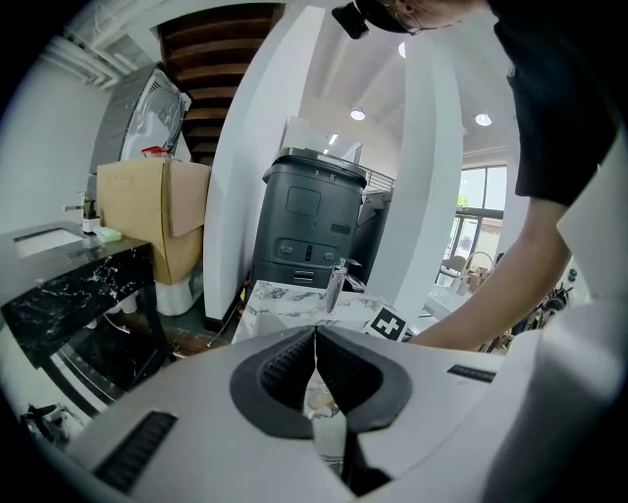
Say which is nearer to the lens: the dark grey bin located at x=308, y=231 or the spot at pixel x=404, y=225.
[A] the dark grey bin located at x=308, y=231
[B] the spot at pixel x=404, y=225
B
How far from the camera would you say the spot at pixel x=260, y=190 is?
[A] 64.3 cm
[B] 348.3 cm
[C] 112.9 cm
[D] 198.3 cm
C
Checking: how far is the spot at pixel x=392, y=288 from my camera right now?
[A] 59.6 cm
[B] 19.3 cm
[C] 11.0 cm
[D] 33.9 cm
A
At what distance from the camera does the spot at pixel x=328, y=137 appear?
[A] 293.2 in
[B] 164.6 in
B
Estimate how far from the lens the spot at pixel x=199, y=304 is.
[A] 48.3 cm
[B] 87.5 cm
B
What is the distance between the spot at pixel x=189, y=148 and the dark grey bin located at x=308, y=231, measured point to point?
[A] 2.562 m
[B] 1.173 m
A
